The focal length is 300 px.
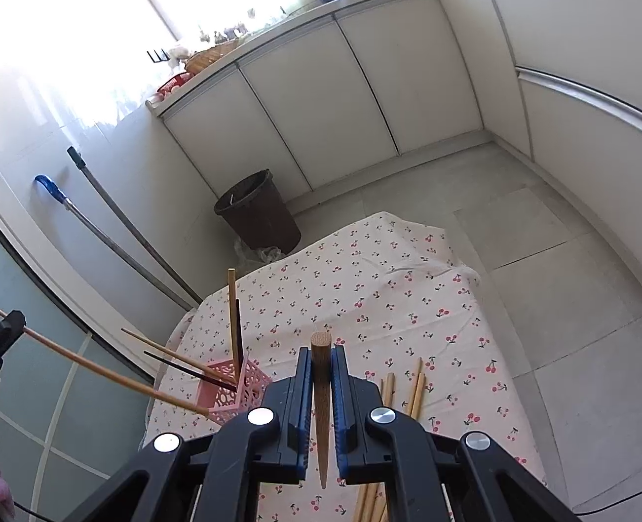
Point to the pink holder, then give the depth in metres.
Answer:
(238, 397), 0.302 metres

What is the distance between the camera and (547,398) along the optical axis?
1.347ft

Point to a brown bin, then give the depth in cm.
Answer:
(257, 211), 105.5 cm

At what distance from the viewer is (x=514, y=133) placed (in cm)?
82.1

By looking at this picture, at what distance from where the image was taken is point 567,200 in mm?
703

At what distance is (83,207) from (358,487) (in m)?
0.88

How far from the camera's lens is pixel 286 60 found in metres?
0.94

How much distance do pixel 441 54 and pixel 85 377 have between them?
143.2 centimetres

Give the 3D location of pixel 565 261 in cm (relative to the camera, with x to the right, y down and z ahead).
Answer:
(61.6, -1.1, 58.6)

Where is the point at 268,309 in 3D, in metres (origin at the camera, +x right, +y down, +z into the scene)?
(-0.096, 0.089, 0.547)

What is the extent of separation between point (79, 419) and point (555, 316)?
3.225 ft

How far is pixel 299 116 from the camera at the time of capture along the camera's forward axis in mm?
1092

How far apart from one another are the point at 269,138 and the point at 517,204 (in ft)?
3.10

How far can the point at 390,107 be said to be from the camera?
1.06 metres

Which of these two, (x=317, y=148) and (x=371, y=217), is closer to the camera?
(x=371, y=217)

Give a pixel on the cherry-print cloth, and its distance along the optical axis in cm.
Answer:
(377, 293), 45.0 cm

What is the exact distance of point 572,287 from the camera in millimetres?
532

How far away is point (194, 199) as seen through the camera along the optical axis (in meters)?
1.16

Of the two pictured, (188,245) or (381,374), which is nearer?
(381,374)

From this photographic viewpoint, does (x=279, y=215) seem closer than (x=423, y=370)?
No
